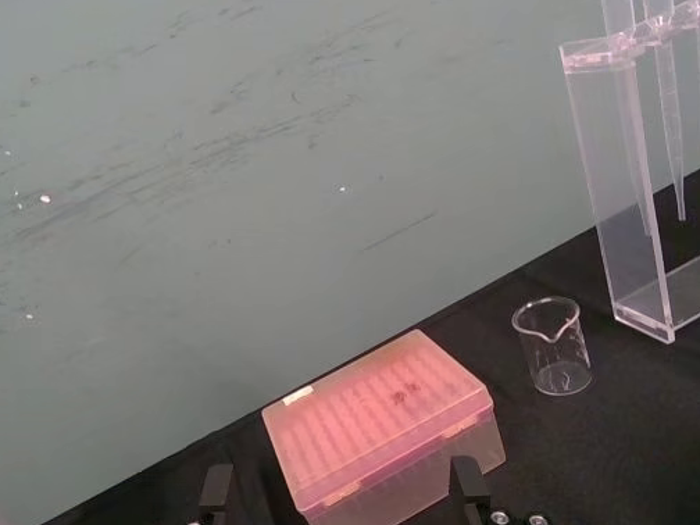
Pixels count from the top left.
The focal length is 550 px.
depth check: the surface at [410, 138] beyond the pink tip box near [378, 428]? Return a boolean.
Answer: true
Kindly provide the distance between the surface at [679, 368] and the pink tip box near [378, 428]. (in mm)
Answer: Somewhere around 174 millimeters.
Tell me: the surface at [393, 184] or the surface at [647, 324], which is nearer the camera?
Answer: That's the surface at [647, 324].
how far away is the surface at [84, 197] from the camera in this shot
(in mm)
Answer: Looks like 572 millimeters.
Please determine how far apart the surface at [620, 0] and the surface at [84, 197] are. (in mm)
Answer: roughly 511 millimeters
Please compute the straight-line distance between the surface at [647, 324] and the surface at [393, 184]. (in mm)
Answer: Straight line: 395 millimeters.
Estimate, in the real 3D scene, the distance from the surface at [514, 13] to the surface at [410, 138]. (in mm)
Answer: It comes to 199 millimeters.
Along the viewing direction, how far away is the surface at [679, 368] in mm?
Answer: Depth: 317 millimeters.
